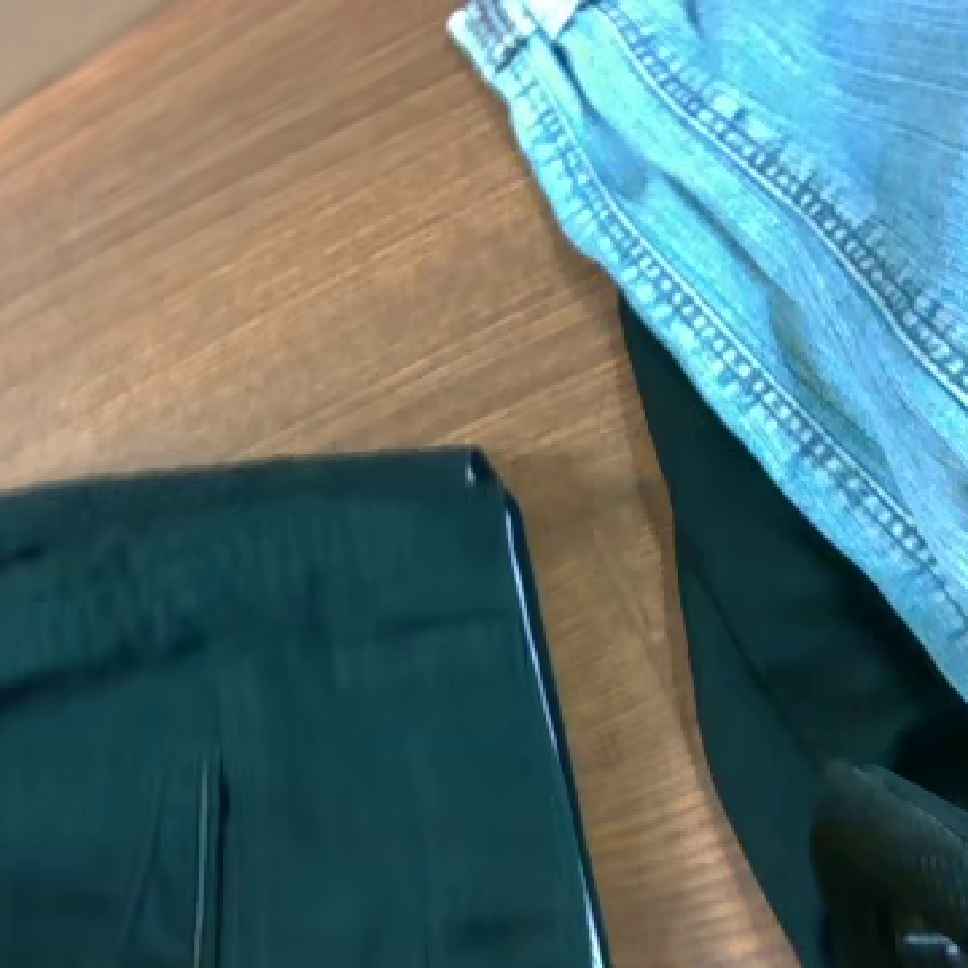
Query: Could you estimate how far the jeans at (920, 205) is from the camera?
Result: around 18.6 cm
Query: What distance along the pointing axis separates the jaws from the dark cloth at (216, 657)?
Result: around 13.7 cm
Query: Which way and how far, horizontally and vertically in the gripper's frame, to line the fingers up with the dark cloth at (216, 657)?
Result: 5.8 cm to the left; 8.0 cm down
